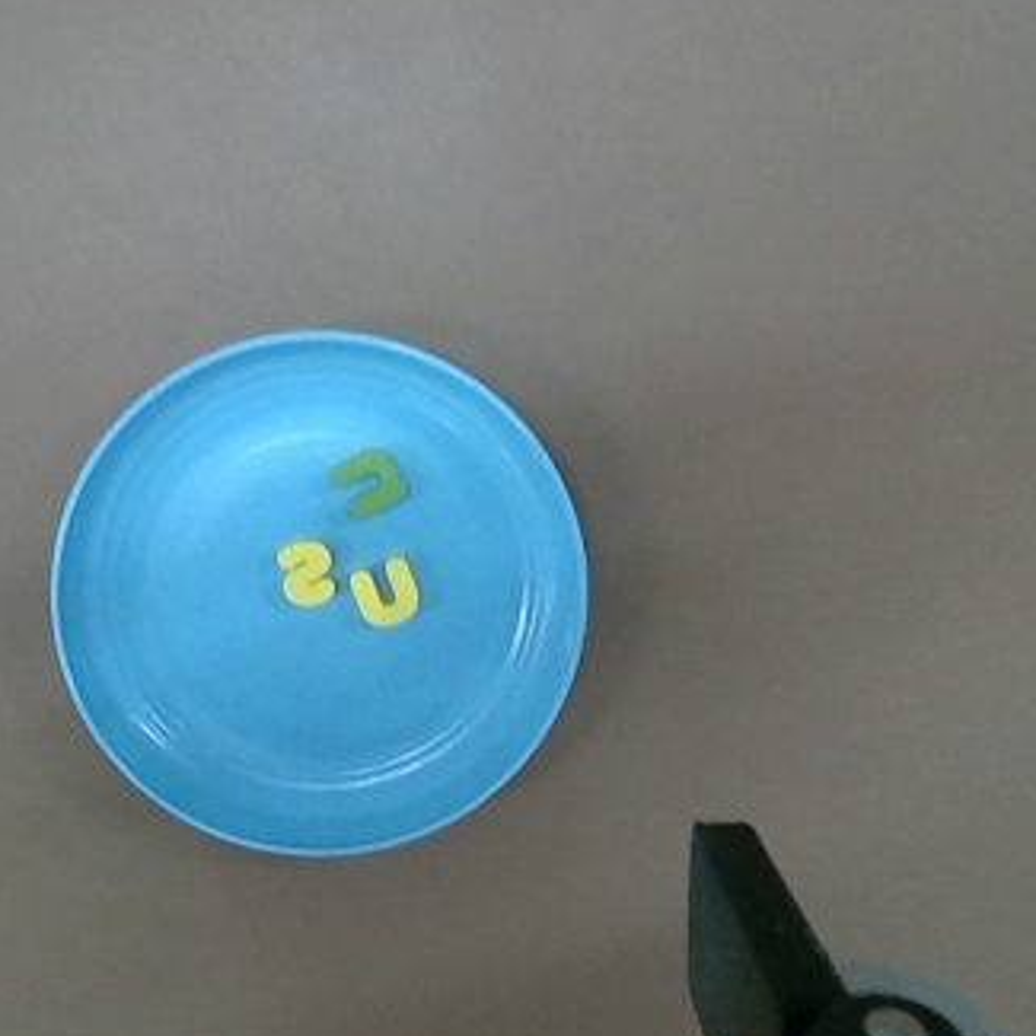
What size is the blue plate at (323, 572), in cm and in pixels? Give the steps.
True size ≈ 19.7 cm
Edge pixels: (52, 592), (584, 592)
Size in pixels = 584 − 52 = 532 px
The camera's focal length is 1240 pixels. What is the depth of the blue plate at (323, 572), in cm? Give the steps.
Distance from the camera = focal length × true size ÷ size in pixels = 1240 × 19.7 ÷ 532 = 45.9 cm
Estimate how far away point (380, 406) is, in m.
0.47
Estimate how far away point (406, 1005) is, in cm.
49.5
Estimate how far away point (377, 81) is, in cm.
46.2
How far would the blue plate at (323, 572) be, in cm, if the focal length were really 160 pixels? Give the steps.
Distance from the camera = focal length × true size ÷ size in pixels = 160 × 19.7 ÷ 532 = 5.9 cm
